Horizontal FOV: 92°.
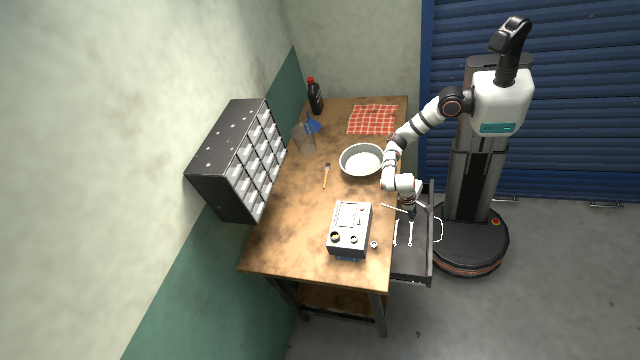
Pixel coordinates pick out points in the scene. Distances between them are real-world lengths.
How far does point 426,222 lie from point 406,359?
2.875 feet

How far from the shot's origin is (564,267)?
1900 mm

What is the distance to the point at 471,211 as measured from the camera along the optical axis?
1874 millimetres

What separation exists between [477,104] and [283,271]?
990 mm

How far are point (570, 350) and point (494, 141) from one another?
3.956 ft

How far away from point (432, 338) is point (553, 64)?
1.600 meters

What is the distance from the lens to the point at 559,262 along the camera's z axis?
192.4 centimetres

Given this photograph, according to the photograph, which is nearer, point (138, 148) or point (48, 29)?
point (48, 29)

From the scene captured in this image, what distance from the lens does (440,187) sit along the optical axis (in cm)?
239.9

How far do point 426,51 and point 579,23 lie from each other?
0.648m

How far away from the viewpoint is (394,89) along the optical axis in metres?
1.914

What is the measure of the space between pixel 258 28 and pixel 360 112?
72.7 cm

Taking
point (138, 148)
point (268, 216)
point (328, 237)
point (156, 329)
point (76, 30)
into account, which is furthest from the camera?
point (268, 216)

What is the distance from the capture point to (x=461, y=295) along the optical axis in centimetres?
192.5

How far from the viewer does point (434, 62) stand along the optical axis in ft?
5.495

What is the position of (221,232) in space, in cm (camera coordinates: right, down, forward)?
(-39.6, 21.1, 125.1)

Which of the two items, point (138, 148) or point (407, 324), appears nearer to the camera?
point (138, 148)

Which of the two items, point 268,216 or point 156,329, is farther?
point 268,216

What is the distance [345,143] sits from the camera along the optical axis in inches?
67.32

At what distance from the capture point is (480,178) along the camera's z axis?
64.69 inches

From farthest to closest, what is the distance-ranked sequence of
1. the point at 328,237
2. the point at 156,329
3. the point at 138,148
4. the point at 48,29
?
the point at 328,237
the point at 156,329
the point at 138,148
the point at 48,29

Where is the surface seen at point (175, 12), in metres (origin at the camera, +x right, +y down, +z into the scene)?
(-0.454, -0.527, 0.979)

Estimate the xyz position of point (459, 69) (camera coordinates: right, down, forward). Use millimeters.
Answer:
(750, -594, 1674)
